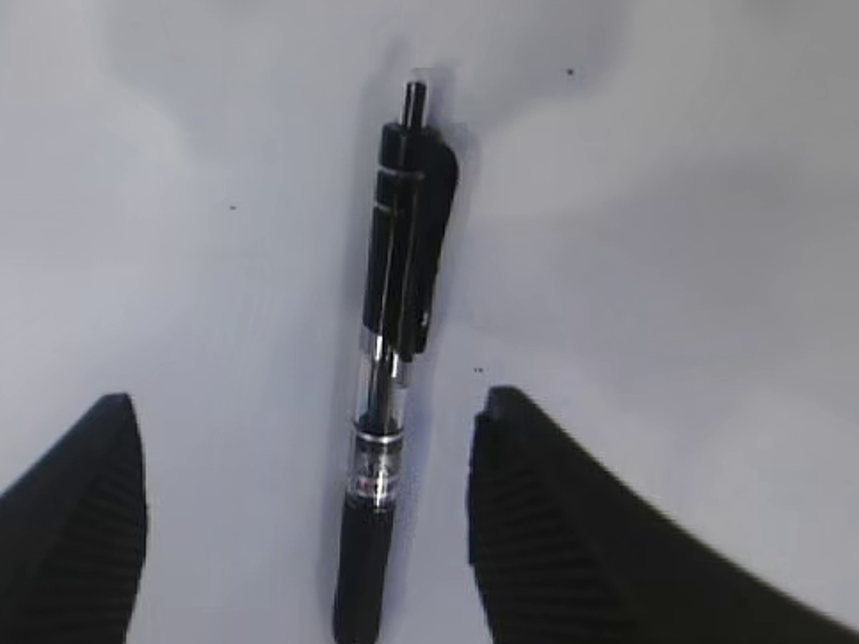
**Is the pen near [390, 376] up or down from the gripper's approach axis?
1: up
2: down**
2

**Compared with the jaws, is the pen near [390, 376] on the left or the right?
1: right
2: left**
1

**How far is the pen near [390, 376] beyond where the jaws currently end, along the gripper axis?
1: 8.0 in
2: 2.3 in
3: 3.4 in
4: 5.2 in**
2

